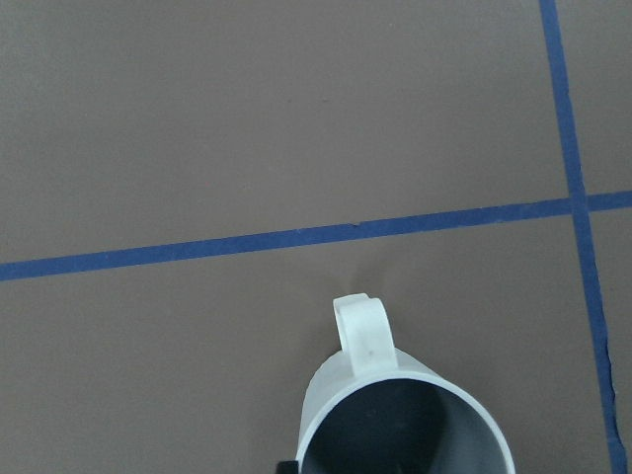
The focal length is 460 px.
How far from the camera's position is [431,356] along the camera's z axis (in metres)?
0.266

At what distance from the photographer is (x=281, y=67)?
276 mm

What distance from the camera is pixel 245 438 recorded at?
26.3 cm

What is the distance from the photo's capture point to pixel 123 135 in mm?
273

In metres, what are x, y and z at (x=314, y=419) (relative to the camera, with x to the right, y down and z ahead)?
(-0.001, 0.074, 0.189)

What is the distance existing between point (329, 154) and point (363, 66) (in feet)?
0.189

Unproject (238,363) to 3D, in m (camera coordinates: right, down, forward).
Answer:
(-0.045, 0.072, 0.265)

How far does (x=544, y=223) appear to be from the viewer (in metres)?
0.272

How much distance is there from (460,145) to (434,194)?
3.3 cm

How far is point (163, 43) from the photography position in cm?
27.7

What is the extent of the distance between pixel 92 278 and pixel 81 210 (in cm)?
4.1

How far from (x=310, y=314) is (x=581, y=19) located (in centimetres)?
24.4

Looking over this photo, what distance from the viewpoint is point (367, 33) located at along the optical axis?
27.8 cm

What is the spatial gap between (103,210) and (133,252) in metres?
0.031

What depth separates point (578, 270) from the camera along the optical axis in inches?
10.62

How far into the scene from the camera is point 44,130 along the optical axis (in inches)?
10.75

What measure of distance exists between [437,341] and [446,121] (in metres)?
0.130

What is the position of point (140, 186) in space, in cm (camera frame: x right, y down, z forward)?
(-10.4, -3.2, 27.1)
